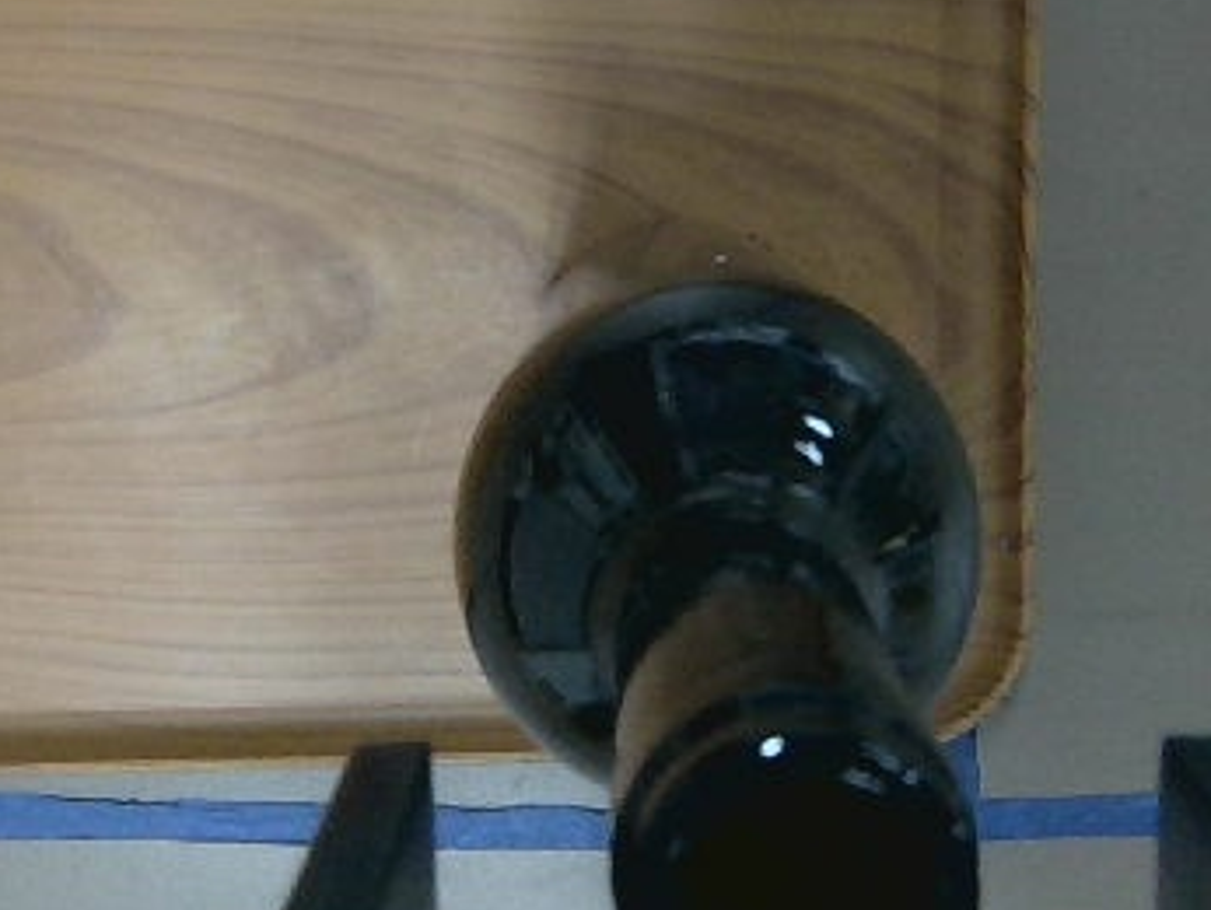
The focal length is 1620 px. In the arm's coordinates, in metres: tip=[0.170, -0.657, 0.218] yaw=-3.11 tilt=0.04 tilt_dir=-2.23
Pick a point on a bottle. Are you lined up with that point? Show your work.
Bottle: at (719, 523)
Spot straight below the gripper: (789, 810)
Error right in the picture ≈ -0.005 m
Error up in the picture ≈ 0.020 m
Picture right, in the arm's axes = (cos(yaw), sin(yaw)) = (cos(-3.11), sin(-3.11)) = (-1.000, -0.032)
Picture up, in the arm's axes = (-sin(yaw), cos(yaw)) = (0.032, -1.000)
Move = error right × picture right + error up × picture up = -0.005 × (-1.000, -0.032) + 0.020 × (0.032, -1.000) = (0.006, -0.020) m
New position = tip + move = (0.170, -0.657) + (0.006, -0.020) = (0.176, -0.677) m
Distance to move = √(0.006² + (-0.020)²) = 0.021 m
Lined up (within 0.02 m)? 0.021 ≥ 0.02, so no
